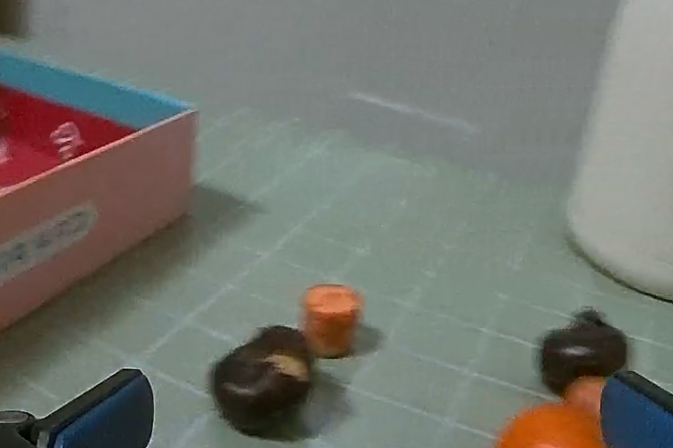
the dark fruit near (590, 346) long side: 3.5 centimetres
